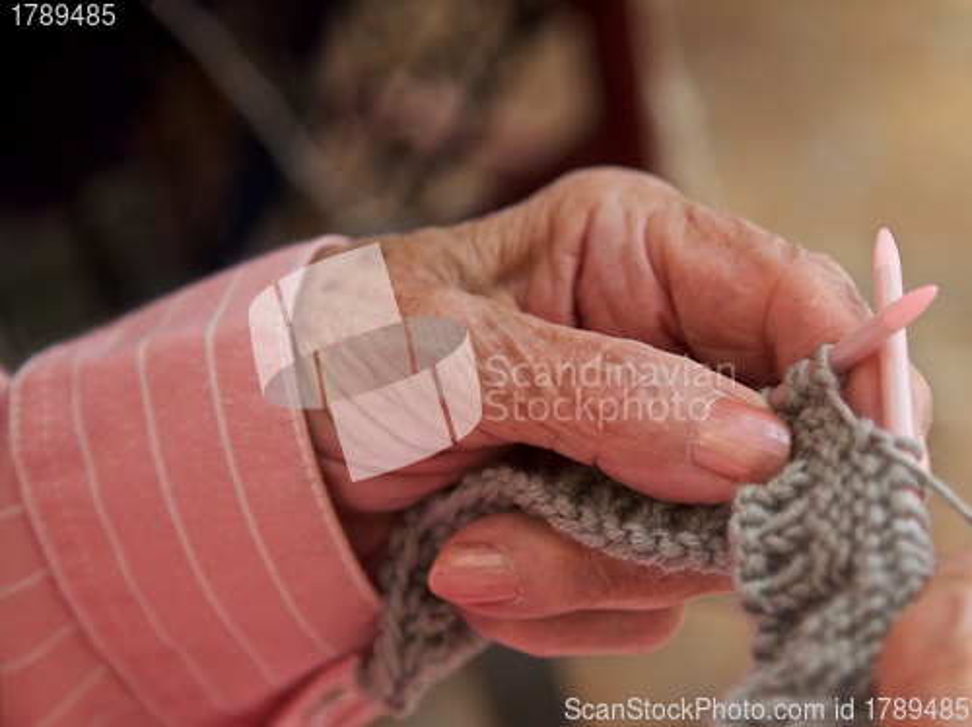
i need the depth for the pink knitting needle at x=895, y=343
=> ~25.2 centimeters
